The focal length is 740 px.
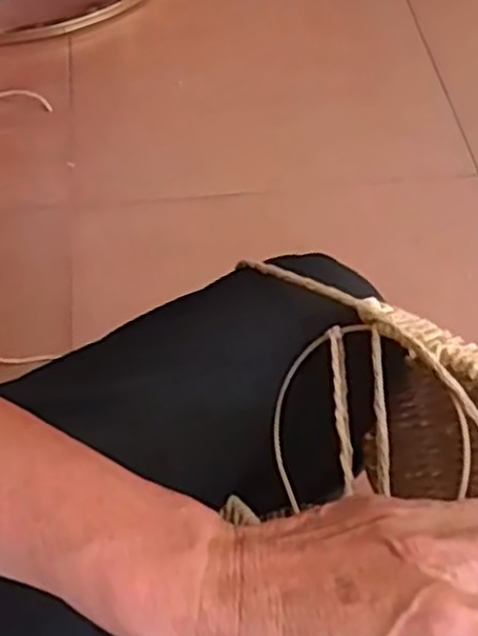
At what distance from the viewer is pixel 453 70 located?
119.3 cm

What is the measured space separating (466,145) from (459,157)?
27 mm

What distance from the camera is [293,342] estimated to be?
17.03 inches

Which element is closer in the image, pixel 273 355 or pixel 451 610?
pixel 451 610

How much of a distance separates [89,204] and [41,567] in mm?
761

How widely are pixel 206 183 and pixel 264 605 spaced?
81.0cm

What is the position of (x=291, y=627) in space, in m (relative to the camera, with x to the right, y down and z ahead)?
(0.017, 0.112, 0.303)

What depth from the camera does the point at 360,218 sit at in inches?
41.68

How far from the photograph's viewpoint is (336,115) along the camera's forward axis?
1135 millimetres

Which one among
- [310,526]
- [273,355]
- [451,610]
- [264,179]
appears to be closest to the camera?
[451,610]

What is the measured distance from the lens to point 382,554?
0.312 metres

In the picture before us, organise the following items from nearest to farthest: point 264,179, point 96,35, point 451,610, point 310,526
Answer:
point 451,610, point 310,526, point 264,179, point 96,35

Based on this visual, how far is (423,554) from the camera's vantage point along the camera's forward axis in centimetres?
31.0

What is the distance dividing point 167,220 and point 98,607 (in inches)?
29.33

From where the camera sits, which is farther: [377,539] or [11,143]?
[11,143]

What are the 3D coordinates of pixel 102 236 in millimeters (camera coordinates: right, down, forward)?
(-183, -110, 979)

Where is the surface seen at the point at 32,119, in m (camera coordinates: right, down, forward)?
(-0.318, -0.305, 1.086)

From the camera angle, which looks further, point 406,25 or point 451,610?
point 406,25

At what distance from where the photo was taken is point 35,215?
99.1 cm

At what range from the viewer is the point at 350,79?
117.2cm

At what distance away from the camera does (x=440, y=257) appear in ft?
3.483

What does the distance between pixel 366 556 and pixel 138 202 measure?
0.785 m

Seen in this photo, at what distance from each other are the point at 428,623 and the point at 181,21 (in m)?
1.147
